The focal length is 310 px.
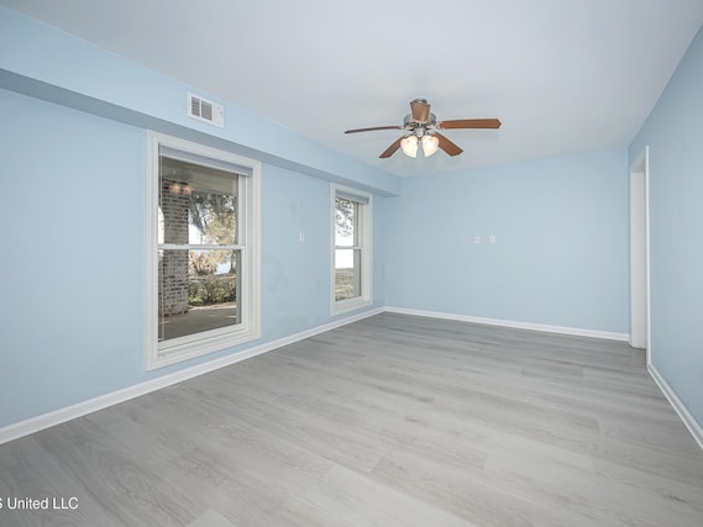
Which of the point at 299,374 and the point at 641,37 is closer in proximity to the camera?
the point at 641,37

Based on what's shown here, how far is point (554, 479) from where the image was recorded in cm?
155

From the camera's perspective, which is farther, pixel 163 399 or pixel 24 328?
pixel 163 399

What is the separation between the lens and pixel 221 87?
2.67m

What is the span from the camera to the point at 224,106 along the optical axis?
9.52ft

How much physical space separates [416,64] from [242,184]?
229 cm

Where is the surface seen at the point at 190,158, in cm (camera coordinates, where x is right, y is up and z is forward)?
(-154, 101, 308)

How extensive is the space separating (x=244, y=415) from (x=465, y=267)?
4.04m

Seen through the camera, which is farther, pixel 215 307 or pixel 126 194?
pixel 215 307

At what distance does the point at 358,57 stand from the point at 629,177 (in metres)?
3.72

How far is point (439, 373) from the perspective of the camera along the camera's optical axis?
2.98 metres

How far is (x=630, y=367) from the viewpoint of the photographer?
3.00 m

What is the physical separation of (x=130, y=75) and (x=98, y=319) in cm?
181

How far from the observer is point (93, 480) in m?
1.68

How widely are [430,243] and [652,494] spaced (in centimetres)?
433

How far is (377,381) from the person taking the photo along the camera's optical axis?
283 centimetres

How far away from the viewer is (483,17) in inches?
70.2

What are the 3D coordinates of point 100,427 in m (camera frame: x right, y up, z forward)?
(-1.68, -1.11, 2.19)

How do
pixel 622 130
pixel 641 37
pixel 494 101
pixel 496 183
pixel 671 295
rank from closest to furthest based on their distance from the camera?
pixel 641 37
pixel 671 295
pixel 494 101
pixel 622 130
pixel 496 183

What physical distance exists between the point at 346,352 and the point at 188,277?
189 cm

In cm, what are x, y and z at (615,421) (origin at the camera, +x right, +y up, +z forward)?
(183, -109, 205)

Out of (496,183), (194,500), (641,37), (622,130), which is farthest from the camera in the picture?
(496,183)

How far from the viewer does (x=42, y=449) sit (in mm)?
1962
